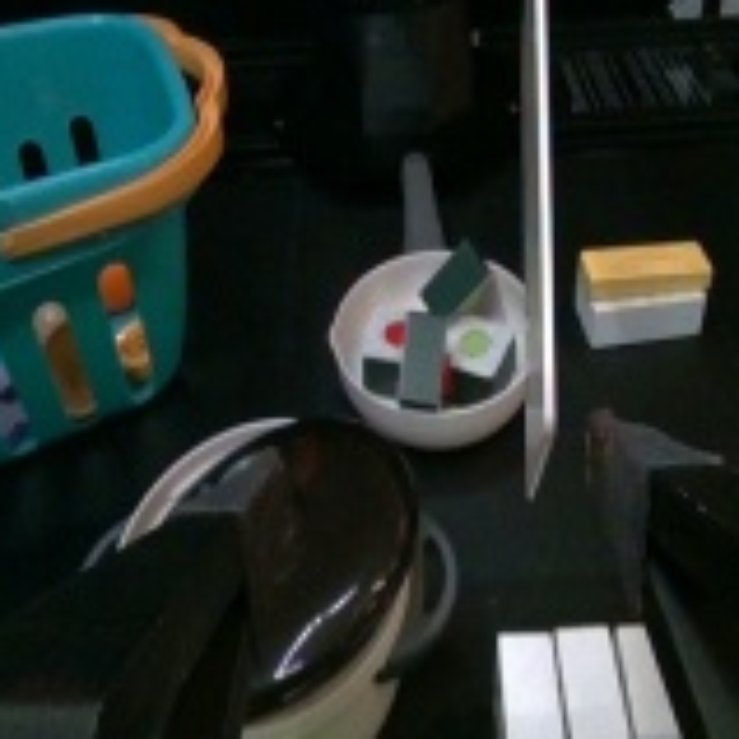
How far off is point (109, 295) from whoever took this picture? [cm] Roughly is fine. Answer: 39 cm
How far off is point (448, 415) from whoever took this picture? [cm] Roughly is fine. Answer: 38 cm
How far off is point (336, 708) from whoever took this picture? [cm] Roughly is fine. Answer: 26 cm
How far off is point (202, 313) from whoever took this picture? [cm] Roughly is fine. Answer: 51 cm
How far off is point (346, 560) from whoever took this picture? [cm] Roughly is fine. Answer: 27 cm
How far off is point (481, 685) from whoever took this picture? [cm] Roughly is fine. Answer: 33 cm
